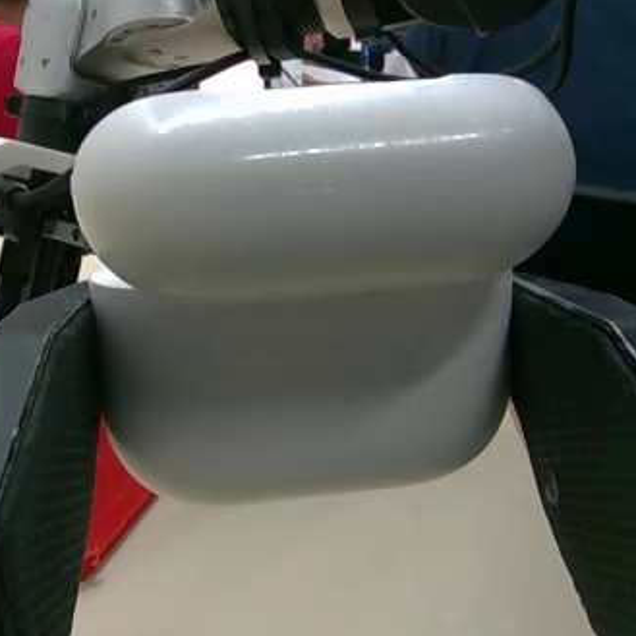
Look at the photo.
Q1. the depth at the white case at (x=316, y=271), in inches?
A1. ~3.1 in

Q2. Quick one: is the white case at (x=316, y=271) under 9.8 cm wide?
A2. yes

